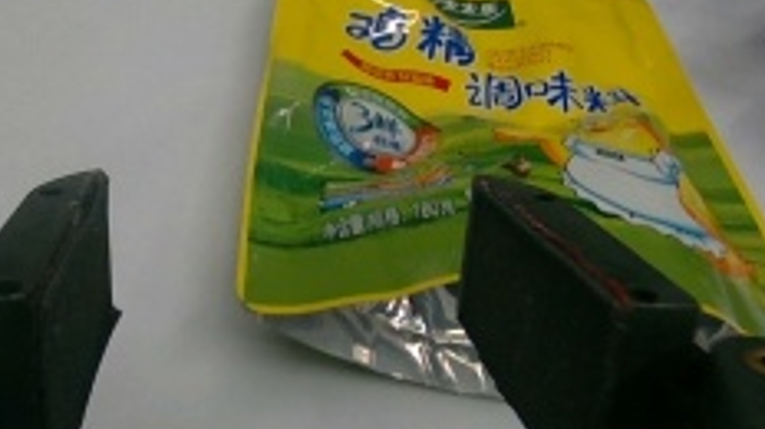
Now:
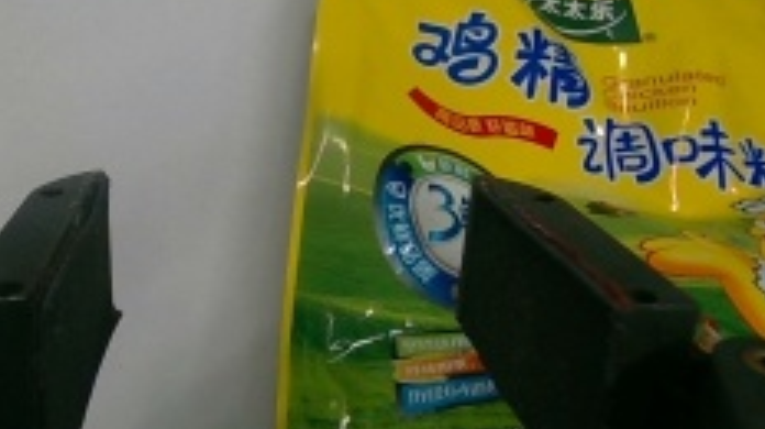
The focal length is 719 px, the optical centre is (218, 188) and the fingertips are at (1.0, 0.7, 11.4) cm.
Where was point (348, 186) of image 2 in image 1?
[293, 99]
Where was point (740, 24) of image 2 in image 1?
[589, 16]
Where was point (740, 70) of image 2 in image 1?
[586, 43]
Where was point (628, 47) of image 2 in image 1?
[505, 31]
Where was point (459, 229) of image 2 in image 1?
[373, 128]
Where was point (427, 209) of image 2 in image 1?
[349, 114]
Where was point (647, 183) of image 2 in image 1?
[513, 110]
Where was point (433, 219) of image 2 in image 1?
[353, 119]
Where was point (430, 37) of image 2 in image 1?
[358, 21]
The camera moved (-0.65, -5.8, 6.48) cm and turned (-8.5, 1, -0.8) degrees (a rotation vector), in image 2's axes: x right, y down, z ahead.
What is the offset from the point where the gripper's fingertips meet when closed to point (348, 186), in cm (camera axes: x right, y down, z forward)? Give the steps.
Same point in image 1: (293, 99)
Lens distortion: small
With the camera's turn undone = (293, 99) rotated by (8.5, -1, 0.8) degrees = (284, -11)
Parallax in y = -11 − 186 = -197 px
Pixels from centre = -11 − 188 = -199 px
Depth = (focal length × move down − pixels from centre × move ahead) ÷ parallax = (719 × (-5.8) − (-199) × 6.48) ÷ (-197) = (-4170.2 − (-1289.52)) ÷ (-197) = -2880.68 ÷ (-197) = 14.6 cm
Right of the camera = (x − centre x) × depth ÷ focal length = (348 − 218) × 14.6 ÷ 719 = 2.6 cm
Down from the camera = (y − centre y) × depth ÷ focal length = (186 − 188) × 14.6 ÷ 719 = 0.0 cm
From the fingertips = (right, down, depth) − fingertips = (2.6, 0.0, 14.6) − (1.0, 0.7, 11.4) = (1.6, -0.7, 3.2) cm
If I closed now, would that point be between the fingertips? no
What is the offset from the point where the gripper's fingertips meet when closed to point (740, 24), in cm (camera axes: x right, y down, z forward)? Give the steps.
Same point in image 1: (589, 16)
Lens distortion: small
With the camera's turn undone = (589, 16) rotated by (8.5, -1, 0.8) degrees = (594, -94)
Parallax in x = 594 − 740 = -146 px
Pixels from centre = 594 − 218 = 376 px
Depth = (focal length × move right − pixels from centre × move ahead) ÷ parallax = (719 × (-0.65) − 376 × 6.48) ÷ (-146) = (-467.35 − 2436.48) ÷ (-146) = -2903.83 ÷ (-146) = 19.9 cm
Right of the camera ≈ 14.6 cm
Down from the camera ≈ -4.6 cm
From the fingertips = (right, down, depth) − fingertips = (14.6, -4.6, 19.9) − (1.0, 0.7, 11.4) = (13.6, -5.3, 8.5) cm
If I closed now, would that point be between the fingertips? no
